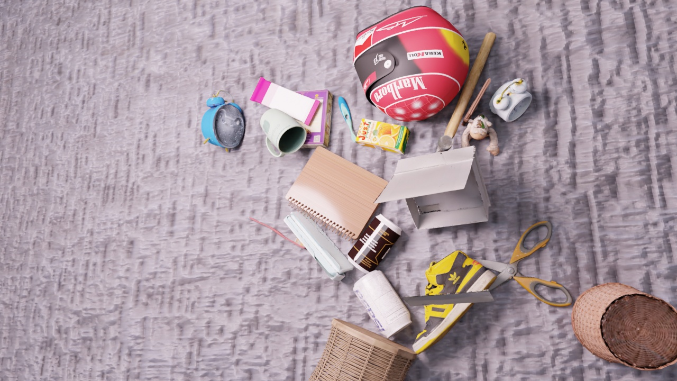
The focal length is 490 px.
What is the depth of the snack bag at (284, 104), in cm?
125.2
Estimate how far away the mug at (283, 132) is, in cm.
120.8
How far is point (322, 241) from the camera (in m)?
1.127
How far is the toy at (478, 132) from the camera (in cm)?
106.5
